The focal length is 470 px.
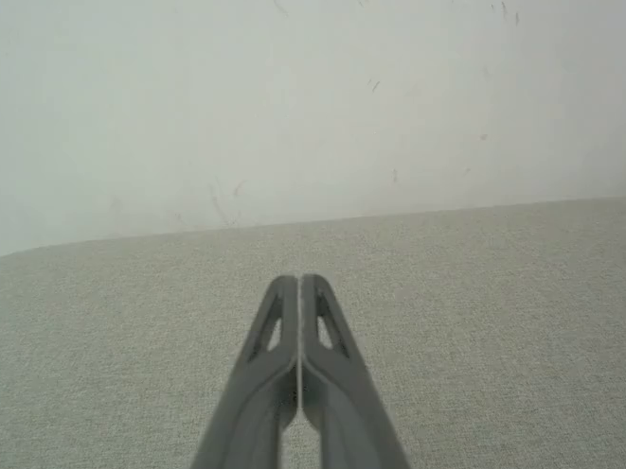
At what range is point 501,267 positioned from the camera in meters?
0.39

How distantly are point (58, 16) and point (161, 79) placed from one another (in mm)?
137

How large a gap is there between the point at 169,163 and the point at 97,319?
0.32 metres

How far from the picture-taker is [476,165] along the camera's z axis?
67.4cm

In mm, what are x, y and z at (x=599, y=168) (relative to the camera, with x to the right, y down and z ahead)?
(428, -98, 686)

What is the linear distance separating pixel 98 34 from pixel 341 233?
388mm

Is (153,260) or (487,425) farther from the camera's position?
(153,260)

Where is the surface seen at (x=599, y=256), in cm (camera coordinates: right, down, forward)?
(24.5, 1.9, 39.7)

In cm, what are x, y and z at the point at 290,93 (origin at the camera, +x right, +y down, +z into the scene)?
(-3.1, -18.6, 60.8)

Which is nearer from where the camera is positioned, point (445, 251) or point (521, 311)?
point (521, 311)

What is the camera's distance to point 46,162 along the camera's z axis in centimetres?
63.8

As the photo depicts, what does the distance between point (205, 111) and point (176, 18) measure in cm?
11.7

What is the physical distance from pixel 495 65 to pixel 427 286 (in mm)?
379

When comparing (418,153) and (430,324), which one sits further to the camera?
(418,153)

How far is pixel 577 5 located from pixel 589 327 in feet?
1.51

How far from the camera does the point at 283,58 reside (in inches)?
23.10

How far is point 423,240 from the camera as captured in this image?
17.74 inches

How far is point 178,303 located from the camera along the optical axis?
1.291ft

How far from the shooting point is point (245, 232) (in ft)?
1.68

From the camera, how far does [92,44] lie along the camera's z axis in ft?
1.86

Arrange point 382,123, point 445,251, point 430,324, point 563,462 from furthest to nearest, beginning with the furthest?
point 382,123 > point 445,251 > point 430,324 > point 563,462

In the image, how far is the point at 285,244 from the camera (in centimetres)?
47.4

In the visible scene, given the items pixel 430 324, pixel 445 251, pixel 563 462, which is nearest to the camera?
pixel 563 462
